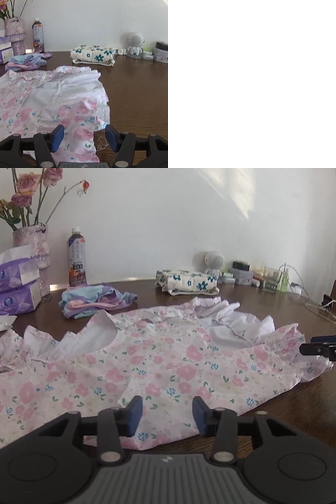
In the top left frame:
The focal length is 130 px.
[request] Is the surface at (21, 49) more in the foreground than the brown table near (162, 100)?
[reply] Nope
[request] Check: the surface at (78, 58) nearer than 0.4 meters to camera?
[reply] Nope
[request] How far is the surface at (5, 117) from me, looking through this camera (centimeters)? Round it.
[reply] 20 centimeters.
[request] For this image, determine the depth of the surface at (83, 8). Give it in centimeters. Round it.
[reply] Its depth is about 61 centimeters.
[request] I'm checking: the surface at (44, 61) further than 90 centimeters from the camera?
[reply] Nope
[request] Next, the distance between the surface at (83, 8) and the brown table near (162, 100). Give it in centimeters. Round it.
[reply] Around 59 centimeters, point to point.
